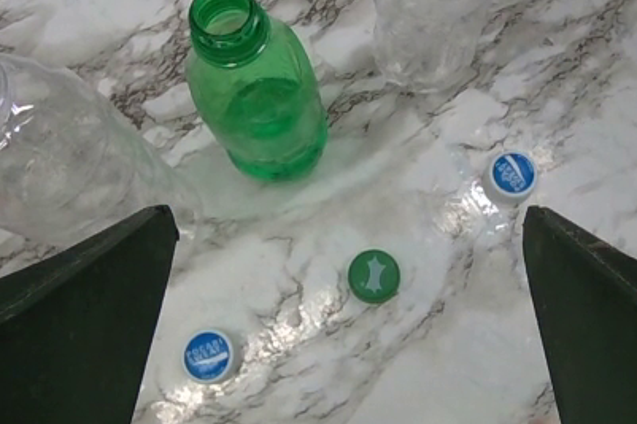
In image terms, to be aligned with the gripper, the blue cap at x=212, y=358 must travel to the right.
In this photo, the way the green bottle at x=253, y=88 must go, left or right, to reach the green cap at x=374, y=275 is right.
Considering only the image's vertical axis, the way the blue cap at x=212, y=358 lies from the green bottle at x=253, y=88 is down.
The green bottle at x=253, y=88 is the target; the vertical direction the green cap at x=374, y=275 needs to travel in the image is up.
